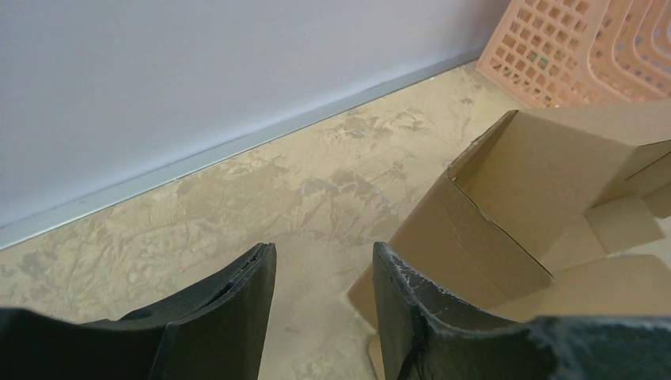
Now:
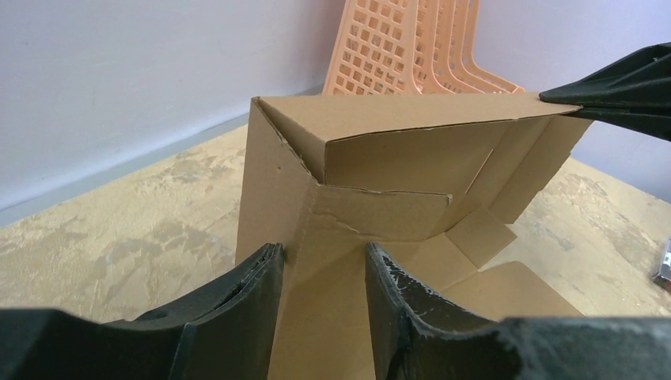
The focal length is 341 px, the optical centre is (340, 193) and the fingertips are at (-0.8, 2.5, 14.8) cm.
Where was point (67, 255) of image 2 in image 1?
[277, 183]
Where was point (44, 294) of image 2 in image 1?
[267, 208]
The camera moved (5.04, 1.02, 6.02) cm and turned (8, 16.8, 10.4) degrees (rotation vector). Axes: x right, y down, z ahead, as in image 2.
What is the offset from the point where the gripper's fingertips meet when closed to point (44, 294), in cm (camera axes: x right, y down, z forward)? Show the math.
Match in image 1: (267, 208)
Lens distortion: small
Without the rotation = (267, 208) rotated by (-8, -16.8, -10.4) degrees = (159, 286)
Disparity in x = 159 − 44 = 115 px
Pixels from centre = 159 − 340 = -181 px
Depth = (focal length × move right − pixels from centre × move ahead) / disparity = (341 × 5.04 − (-181) × 6.02) / 115 = (1718.64 − (-1089.62)) / 115 = 2808.26 / 115 = 24.4 cm
Right of the camera ≈ -21.5 cm
Down from the camera ≈ 7.3 cm
From the fingertips = (right, down, depth) − fingertips = (-21.5, 7.3, 24.4) − (-0.8, 2.5, 14.8) = (-20.7, 4.8, 9.6) cm
Between the fingers? no
